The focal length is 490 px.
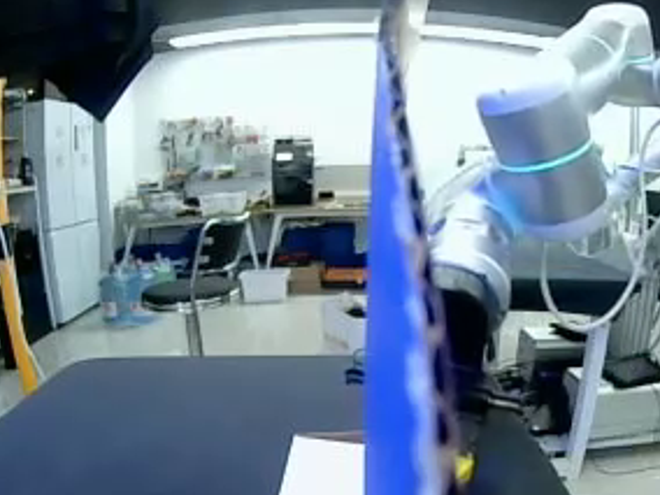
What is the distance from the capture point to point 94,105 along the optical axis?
3.145ft

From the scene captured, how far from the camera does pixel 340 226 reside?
180.95 inches

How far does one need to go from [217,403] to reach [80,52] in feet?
2.58

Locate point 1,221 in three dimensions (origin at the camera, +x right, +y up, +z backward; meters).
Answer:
(-0.729, 0.098, -0.921)

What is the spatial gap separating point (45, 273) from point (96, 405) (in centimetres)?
371.3

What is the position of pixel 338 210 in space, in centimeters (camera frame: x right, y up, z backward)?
(6.9, 33.4, -438.1)

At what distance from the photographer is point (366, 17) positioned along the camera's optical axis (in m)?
4.38

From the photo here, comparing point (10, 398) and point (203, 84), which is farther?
point (203, 84)

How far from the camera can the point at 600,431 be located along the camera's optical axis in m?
1.51

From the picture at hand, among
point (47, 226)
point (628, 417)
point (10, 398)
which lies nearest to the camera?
point (628, 417)

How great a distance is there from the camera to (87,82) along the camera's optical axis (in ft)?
3.09

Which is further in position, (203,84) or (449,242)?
(203,84)

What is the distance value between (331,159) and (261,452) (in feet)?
15.14

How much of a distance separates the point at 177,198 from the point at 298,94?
159.0 centimetres

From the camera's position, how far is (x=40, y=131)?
356.3cm

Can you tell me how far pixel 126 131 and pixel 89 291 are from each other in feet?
5.77

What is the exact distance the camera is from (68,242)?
12.859ft

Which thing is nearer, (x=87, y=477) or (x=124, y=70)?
(x=87, y=477)

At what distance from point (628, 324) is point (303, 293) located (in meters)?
3.04

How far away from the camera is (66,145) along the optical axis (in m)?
3.90

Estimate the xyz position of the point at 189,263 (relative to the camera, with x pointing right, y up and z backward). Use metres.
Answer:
(-1.270, -0.112, -4.336)

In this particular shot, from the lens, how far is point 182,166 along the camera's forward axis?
16.496 ft

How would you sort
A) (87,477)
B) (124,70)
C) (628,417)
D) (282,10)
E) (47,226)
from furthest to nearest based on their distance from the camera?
(282,10) > (47,226) > (628,417) > (124,70) > (87,477)
